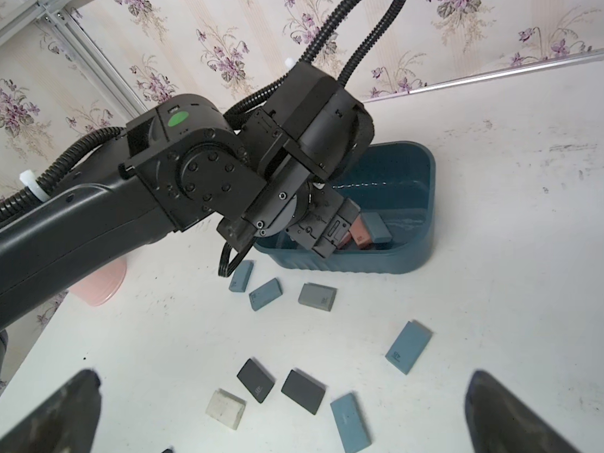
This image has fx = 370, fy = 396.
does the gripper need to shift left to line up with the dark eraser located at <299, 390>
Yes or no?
No
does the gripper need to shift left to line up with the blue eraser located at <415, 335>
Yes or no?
No
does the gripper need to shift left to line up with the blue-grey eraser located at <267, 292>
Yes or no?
Yes
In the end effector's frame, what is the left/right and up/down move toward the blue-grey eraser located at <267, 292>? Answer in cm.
1.5cm to the left and 26.3cm down
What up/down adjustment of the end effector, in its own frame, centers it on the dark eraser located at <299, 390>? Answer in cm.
28.2cm down
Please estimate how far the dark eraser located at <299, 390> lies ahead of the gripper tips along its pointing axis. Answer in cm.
20.4cm
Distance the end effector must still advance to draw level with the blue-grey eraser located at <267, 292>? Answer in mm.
326mm
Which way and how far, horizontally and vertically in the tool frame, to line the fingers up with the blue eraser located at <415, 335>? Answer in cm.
14.4cm to the right and 21.6cm down
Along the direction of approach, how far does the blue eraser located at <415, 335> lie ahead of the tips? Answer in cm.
21.5cm
